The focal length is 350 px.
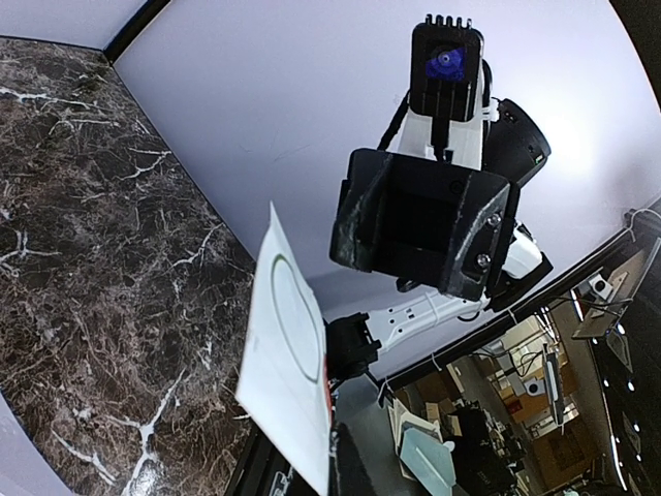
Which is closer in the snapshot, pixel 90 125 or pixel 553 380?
pixel 90 125

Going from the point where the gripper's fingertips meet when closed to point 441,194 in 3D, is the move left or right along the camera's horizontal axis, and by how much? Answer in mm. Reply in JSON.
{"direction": "right", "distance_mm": 61}

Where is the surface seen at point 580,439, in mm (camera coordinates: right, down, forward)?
(4162, 3055, 4049)

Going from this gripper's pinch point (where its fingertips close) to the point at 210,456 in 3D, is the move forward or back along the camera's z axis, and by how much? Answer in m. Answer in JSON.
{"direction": "back", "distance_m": 0.021}

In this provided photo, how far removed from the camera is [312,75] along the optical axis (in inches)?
24.25

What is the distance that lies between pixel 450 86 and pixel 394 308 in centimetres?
41.0

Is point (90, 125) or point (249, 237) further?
point (249, 237)

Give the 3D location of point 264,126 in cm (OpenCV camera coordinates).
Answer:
(-11.1, -23.9, 65.9)

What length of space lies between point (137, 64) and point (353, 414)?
87.9cm

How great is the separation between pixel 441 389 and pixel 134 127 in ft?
12.07

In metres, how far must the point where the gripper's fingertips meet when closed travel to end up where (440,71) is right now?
0.17

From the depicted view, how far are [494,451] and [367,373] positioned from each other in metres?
2.95

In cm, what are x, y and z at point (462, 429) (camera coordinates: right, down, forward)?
(139.6, 178.9, 302.7)

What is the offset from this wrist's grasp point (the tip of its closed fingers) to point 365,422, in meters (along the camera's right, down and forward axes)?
(0.084, 0.292, 0.558)

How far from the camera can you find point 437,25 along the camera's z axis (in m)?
0.14

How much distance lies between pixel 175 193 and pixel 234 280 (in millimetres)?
180

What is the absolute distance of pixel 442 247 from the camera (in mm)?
188

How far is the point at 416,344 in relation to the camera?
0.76 meters

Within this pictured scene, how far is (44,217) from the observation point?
31.0cm

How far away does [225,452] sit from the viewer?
0.08 metres

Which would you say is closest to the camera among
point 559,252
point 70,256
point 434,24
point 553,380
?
point 434,24

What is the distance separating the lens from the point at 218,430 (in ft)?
1.20

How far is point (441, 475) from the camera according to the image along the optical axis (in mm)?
78

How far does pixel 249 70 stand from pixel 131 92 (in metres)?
0.29

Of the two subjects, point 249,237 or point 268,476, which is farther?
point 249,237

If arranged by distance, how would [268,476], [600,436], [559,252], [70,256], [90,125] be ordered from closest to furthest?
[70,256]
[268,476]
[90,125]
[559,252]
[600,436]

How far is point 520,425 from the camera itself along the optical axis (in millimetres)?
4565
